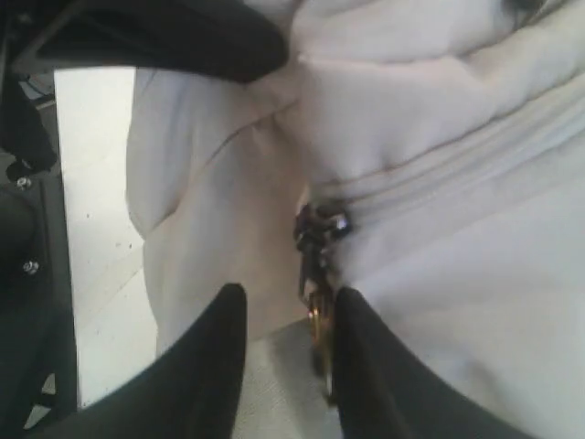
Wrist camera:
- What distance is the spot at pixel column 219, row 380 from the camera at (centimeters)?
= 8.1
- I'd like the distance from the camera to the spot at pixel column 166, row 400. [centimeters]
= 6.7
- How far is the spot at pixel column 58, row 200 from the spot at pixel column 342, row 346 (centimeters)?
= 31.7
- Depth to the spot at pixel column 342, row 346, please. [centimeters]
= 10.1
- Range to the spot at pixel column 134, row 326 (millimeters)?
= 299
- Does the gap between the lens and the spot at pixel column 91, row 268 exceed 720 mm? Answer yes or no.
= No
